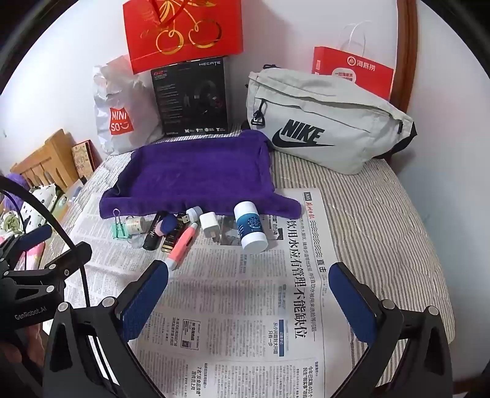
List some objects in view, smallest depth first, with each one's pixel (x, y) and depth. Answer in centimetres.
newspaper: [228, 322]; 20.0 cm
white bottle with blue label: [254, 240]; 24.6 cm
pink utility knife: [172, 259]; 24.9 cm
white power adapter: [210, 226]; 27.3 cm
black tube: [152, 240]; 27.4 cm
white Nike bag: [332, 122]; 33.2 cm
red gift bag: [376, 78]; 33.9 cm
purple towel: [215, 175]; 38.3 cm
white plastic bag: [127, 117]; 38.8 cm
black headphone box: [191, 97]; 43.6 cm

